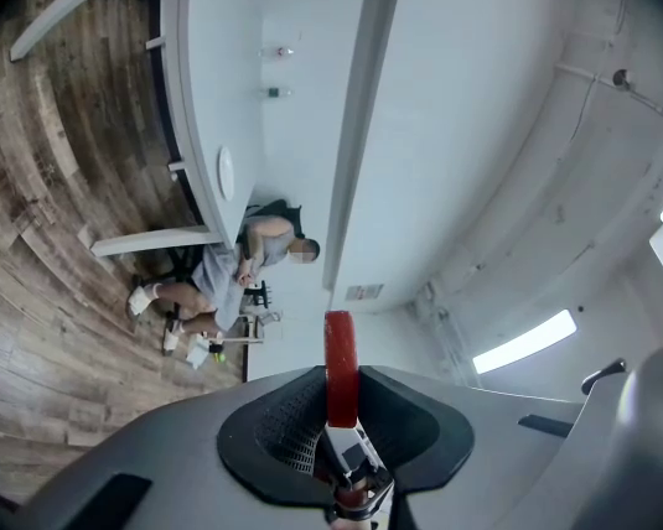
How far away does the plate sit from the point where this was shot?
Answer:
Around 1.8 feet.
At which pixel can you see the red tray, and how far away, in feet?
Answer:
Can't see any red tray.
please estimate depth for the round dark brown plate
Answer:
Not in the image.
